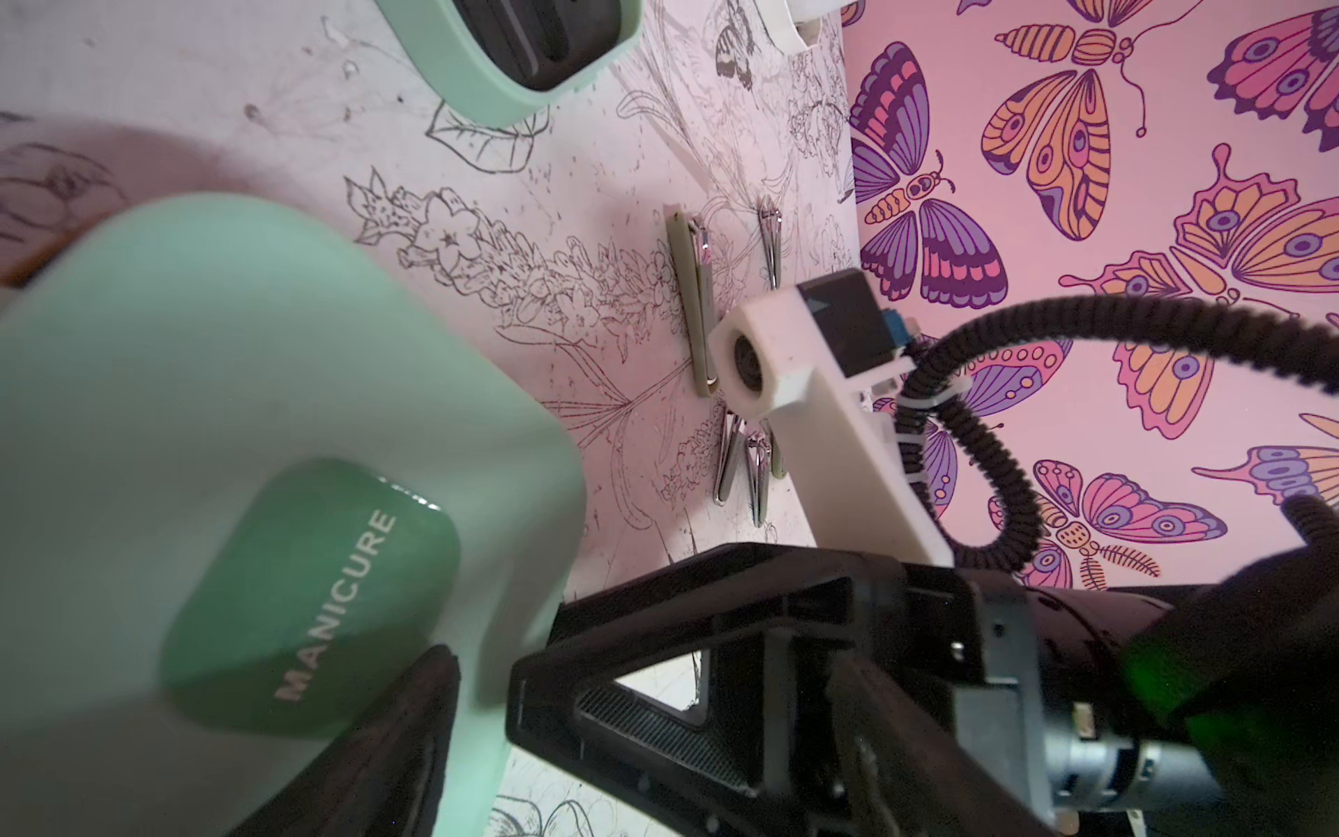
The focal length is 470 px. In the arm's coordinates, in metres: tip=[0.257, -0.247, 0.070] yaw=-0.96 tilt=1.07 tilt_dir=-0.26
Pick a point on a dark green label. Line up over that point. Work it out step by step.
Dark green label: at (309, 617)
Going straight down, the gripper lands at: (599, 662)
Gap right in the image ≈ -0.047 m
Gap up in the image ≈ 0.015 m
Image right, in the arm's axes = (cos(yaw), sin(yaw)) = (cos(-0.96), sin(-0.96)) = (0.574, -0.819)
Image up, in the arm's axes = (-sin(yaw), cos(yaw)) = (0.819, 0.574)
Move = gap right · image right + gap up · image up = -0.047 · (0.574, -0.819) + 0.015 · (0.819, 0.574) = (-0.015, 0.047) m
Target = tip + move = (0.257, -0.247) + (-0.015, 0.047) = (0.242, -0.200) m
Distance to move = √((-0.015)² + 0.047²) = 0.049 m
Lined up to begin with (within 0.02 m)? 0.049 ≥ 0.02, so no
